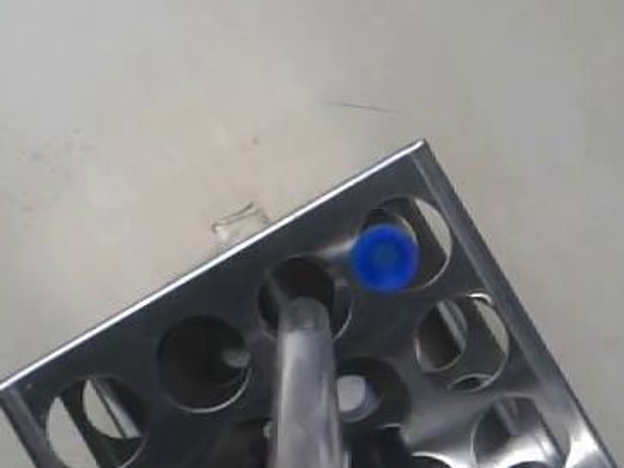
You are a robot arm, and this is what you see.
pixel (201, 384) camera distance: 7.2 in.
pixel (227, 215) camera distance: 10.6 in.
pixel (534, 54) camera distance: 11.0 in.
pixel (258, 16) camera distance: 10.8 in.
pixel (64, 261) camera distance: 10.5 in.
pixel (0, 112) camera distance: 10.6 in.
